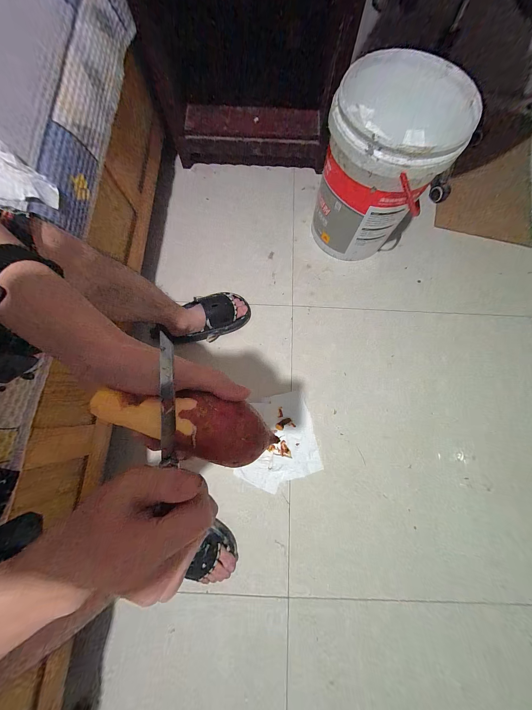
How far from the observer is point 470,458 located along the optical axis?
69.1 centimetres

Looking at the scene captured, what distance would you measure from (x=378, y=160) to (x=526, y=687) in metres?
1.295

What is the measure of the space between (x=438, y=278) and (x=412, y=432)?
54.3 cm

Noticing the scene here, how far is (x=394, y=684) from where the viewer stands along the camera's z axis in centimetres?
62.1

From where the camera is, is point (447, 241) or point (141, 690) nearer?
point (141, 690)

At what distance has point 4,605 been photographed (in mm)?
147

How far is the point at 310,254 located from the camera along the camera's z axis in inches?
32.24

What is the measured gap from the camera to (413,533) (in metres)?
0.647

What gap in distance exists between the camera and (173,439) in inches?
6.53

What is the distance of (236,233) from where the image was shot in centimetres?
88.2

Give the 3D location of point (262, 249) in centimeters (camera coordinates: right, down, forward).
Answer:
(-1.3, -38.2, 84.1)

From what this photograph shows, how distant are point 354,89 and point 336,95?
0.065 metres

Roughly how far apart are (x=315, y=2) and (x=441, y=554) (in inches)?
55.64

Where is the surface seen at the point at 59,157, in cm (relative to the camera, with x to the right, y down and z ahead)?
(-37.8, -36.1, 42.6)

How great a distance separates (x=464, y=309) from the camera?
0.793 metres

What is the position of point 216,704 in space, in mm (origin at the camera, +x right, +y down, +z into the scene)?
(-141, 1003, 668)

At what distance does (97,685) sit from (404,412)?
41.49 inches

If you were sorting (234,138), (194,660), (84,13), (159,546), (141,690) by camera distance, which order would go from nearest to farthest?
(159,546) → (84,13) → (141,690) → (194,660) → (234,138)

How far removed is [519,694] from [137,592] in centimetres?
106.1

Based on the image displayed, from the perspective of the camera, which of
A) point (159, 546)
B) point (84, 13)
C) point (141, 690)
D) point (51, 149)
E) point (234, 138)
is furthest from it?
point (234, 138)

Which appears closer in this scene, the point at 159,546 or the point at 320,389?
the point at 159,546

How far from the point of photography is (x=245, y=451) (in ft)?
0.579
